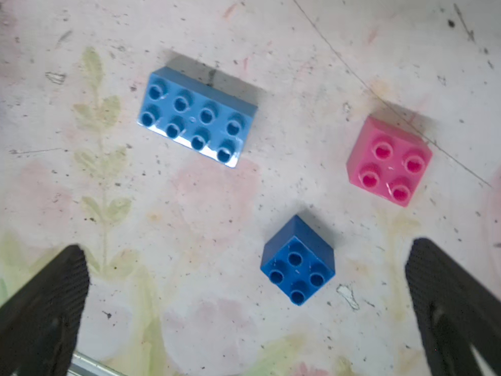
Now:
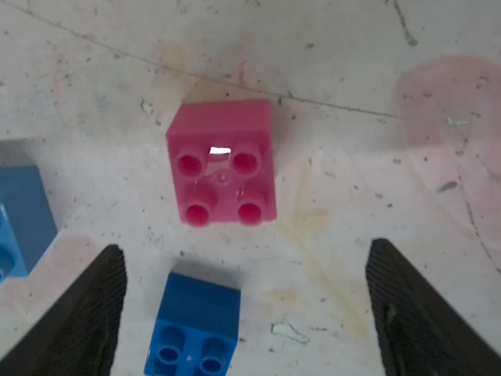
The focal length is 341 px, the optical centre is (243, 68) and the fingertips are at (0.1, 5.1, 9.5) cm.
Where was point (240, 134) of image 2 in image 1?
[416, 149]
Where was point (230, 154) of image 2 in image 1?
[406, 156]
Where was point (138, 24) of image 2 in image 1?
[370, 61]
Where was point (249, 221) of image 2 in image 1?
[397, 199]
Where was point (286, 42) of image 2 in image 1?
[449, 113]
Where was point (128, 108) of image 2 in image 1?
[335, 103]
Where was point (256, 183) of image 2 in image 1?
[410, 180]
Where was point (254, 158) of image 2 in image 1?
[419, 165]
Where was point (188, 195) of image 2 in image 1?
[370, 167]
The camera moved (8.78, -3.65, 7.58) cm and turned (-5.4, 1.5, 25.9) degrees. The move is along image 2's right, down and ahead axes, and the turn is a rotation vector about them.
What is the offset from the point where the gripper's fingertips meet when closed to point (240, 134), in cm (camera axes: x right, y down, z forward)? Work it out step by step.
Match in image 1: (416, 149)
Lens distortion: small
Corrected for the turn = (416, 149) rotated by (5.4, -1.5, -25.9) degrees = (415, 36)
Parallax in x = 415 - 240 = 175 px
Pixels from centre = 415 - 243 = 172 px
Depth = (focal length * move right - pixels from centre * move ahead) / parallax = (341 * 8.78 - 172 * 7.58) / 175 = (2993.98 - 1303.76) / 175 = 1690.22 / 175 = 9.7 cm
Right of the camera ~ -0.1 cm
Down from the camera ~ 1.7 cm
Offset = (right, down, depth) - fingertips = (-0.1, 1.7, 9.7) - (0.1, 5.1, 9.5) = (-0.2, -3.4, 0.2) cm
Between the fingers? no
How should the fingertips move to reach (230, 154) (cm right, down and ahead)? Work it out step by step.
Match in image 1: (406, 156)
Lens distortion: small
Corrected for the turn = (406, 156) rotated by (5.4, -1.5, -25.9) degrees = (408, 47)
Parallax in x = 408 - 230 = 178 px
Pixels from centre = 408 - 243 = 165 px
Depth = (focal length * move right - pixels from centre * move ahead) / parallax = (341 * 8.78 - 165 * 7.58) / 178 = (2993.98 - 1250.7) / 178 = 1743.28 / 178 = 9.8 cm
Right of the camera ~ -0.4 cm
Down from the camera ~ 2.3 cm
Offset = (right, down, depth) - fingertips = (-0.4, 2.3, 9.8) - (0.1, 5.1, 9.5) = (-0.5, -2.8, 0.3) cm
Between the fingers? no
